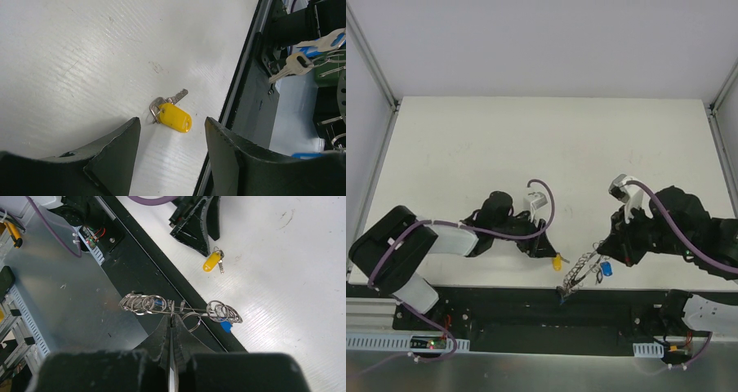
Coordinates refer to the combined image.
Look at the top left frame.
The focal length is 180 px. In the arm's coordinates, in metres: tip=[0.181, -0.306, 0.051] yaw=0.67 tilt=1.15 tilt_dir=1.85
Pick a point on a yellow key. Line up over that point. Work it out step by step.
Yellow key: pixel (175, 118)
Going straight down, the gripper lands at: (152, 121)
Gap right in the picture ≈ 0.025 m
Gap up in the picture ≈ 0.004 m
Picture right, in the arm's axes = (cos(yaw), sin(yaw)) = (cos(0.67), sin(0.67)) = (0.784, 0.621)
Picture up, in the arm's axes = (-sin(yaw), cos(yaw)) = (-0.621, 0.784)
Move = gap right × picture right + gap up × picture up = 0.025 × (0.784, 0.621) + 0.004 × (-0.621, 0.784) = (0.017, 0.019) m
New position = tip + move = (0.181, -0.306) + (0.017, 0.019) = (0.198, -0.287) m
Distance to move = √(0.017² + 0.019²) = 0.025 m
Lined up to begin with (within 0.02 m)? 0.025 ≥ 0.02, so no
